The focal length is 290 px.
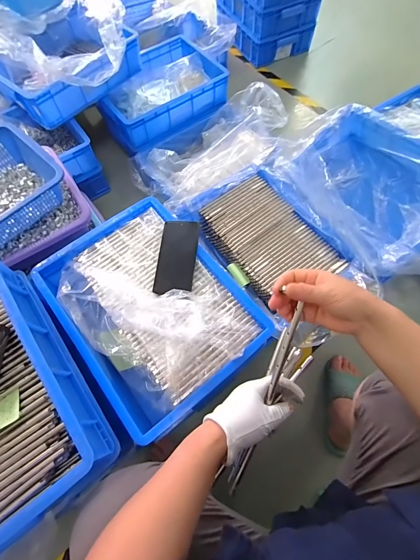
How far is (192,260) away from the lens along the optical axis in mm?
582

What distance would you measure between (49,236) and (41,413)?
0.42 metres

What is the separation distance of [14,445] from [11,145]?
65.8cm

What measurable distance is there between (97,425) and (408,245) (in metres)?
0.73

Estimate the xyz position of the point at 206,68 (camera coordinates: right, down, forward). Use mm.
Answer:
(-12, -763, 1053)

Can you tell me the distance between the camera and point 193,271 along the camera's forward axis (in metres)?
0.58

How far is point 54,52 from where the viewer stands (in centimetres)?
100.5

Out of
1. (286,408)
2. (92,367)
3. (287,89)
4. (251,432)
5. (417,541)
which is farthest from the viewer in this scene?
(287,89)

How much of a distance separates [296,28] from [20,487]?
1767mm

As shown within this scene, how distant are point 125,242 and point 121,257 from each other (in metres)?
0.04

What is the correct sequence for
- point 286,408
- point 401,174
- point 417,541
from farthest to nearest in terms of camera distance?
1. point 401,174
2. point 286,408
3. point 417,541

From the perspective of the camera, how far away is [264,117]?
850 mm

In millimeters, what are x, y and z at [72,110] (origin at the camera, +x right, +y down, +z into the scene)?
(-424, -523, 901)

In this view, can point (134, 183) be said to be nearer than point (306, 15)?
Yes

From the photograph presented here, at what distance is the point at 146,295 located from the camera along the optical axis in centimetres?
55.7

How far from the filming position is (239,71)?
4.599 feet

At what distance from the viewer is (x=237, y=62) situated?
4.512 ft

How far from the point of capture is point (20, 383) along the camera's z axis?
448mm

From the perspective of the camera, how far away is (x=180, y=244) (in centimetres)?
59.1

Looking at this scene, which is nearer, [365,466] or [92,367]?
[365,466]

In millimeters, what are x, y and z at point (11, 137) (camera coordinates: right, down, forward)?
(-460, -330, 677)

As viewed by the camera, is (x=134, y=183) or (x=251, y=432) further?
(x=134, y=183)

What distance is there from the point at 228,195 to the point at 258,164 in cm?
11.2
